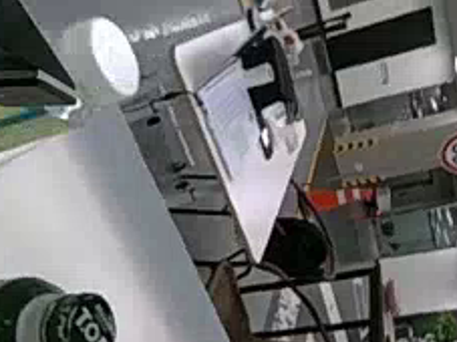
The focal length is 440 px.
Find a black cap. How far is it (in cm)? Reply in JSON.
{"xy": [79, 330], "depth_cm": 22.1}
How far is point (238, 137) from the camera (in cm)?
121.7
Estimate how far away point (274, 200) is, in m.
1.457
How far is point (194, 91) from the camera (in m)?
1.024
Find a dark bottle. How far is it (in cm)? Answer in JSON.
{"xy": [11, 316], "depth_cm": 22.0}
